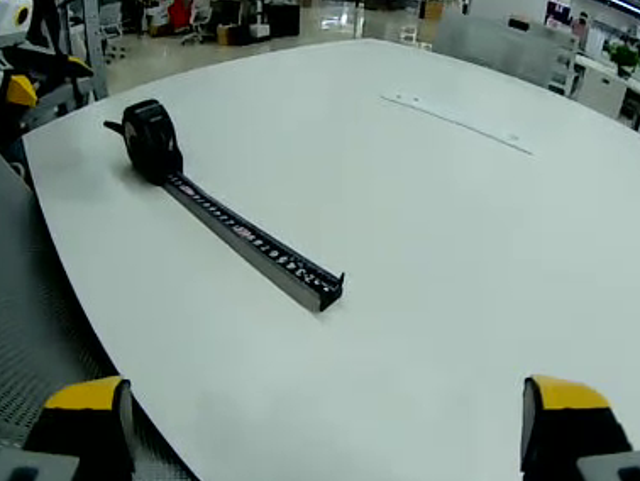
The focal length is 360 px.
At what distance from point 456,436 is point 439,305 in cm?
10.6

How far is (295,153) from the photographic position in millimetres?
436

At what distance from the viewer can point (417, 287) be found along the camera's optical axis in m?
0.278

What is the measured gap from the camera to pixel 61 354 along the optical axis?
0.685 feet

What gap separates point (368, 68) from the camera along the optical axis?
0.783 metres

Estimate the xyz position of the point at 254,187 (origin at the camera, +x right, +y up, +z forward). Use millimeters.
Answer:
(-70, 57, 377)

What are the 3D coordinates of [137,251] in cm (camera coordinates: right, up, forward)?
(-16.3, -1.2, 29.3)

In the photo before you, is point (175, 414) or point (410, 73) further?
point (410, 73)

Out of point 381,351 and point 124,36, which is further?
point 124,36

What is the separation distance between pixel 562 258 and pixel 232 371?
32.3 cm

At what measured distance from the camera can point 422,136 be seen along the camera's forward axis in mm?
497

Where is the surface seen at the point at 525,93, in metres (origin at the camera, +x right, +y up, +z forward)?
(0.539, 0.376, 0.768)

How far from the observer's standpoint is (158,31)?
14.602 ft

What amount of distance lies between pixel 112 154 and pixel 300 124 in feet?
0.911

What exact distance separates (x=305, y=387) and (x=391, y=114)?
0.476 m

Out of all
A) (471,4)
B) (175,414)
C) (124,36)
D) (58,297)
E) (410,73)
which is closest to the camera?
(175,414)

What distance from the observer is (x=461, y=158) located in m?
0.450

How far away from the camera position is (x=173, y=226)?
32.2cm

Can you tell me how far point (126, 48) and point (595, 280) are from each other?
18.860 ft

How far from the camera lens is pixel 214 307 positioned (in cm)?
25.5

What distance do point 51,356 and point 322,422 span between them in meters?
0.203

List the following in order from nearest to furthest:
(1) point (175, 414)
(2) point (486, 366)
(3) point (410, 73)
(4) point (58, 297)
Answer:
(1) point (175, 414), (2) point (486, 366), (4) point (58, 297), (3) point (410, 73)
